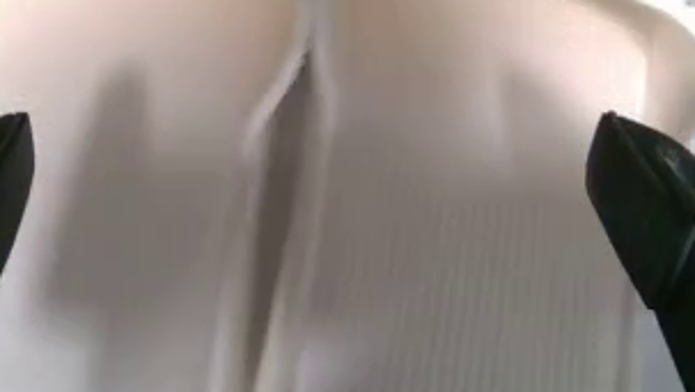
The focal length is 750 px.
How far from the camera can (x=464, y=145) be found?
15.6cm

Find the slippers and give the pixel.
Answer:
(455, 292)

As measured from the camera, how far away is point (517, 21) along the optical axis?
166 millimetres

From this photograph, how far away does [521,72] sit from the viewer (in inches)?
6.45

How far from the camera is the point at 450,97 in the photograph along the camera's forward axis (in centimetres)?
15.9

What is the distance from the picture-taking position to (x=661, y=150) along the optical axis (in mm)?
116

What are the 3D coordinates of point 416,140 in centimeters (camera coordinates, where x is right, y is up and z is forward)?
(1.3, 1.1, 15.4)

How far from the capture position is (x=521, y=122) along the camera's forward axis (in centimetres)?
16.0

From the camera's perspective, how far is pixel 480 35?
16.4 cm

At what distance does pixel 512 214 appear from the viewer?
5.96 inches
